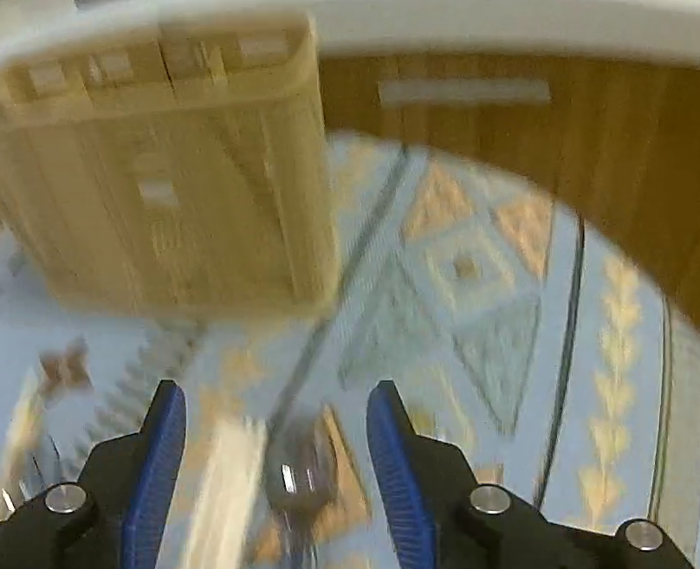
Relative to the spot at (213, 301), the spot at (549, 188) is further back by 8.0 inches.
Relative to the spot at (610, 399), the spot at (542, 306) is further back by 1.6 inches.
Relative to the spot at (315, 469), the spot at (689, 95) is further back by 6.3 inches.
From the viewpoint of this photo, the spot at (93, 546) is 2.6 inches away.
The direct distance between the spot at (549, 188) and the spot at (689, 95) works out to 6.8 inches.
